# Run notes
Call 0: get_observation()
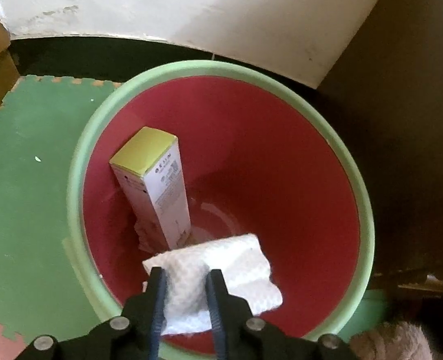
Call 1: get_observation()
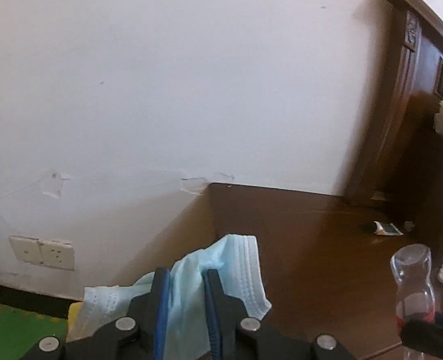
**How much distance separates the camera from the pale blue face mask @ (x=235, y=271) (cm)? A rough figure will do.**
approx. 14 cm

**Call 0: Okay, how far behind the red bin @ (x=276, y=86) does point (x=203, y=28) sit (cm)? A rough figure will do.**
approx. 15 cm

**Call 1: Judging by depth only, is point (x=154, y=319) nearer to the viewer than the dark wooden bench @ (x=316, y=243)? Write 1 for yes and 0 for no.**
1

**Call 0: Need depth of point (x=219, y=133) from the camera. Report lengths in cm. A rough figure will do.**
approx. 29 cm

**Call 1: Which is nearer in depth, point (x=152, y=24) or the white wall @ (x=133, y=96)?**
point (x=152, y=24)

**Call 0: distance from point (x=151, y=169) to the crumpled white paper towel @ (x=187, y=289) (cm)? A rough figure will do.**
approx. 11 cm

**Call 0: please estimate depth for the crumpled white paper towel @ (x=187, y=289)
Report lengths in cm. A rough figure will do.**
approx. 12 cm

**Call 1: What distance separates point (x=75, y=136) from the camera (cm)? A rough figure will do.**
approx. 36 cm

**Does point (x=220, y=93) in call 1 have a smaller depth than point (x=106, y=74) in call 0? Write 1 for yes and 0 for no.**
1

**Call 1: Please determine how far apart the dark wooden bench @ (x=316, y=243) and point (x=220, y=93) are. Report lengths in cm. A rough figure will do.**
approx. 27 cm

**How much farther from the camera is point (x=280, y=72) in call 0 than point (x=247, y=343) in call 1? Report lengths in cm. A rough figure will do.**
36 cm

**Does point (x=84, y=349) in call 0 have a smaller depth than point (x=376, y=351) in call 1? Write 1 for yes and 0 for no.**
1

